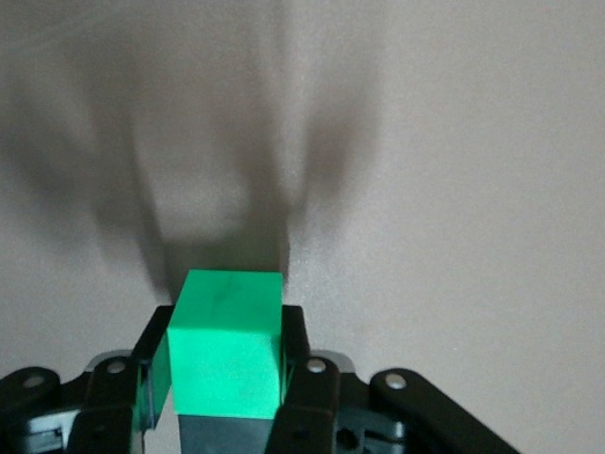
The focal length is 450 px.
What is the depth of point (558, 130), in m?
0.150
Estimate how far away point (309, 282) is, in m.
0.172
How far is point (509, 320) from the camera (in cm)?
18.0
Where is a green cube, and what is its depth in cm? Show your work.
Position in the image: (226, 321)
Edges: (222, 416), (226, 271)
Size in the image = √((226 - 222)² + (416 - 271)²) = 145 px
True size ≈ 4.6 cm
Distance = focal length × true size / size in the image = 450 × 4.6 / 145 = 14.3 cm
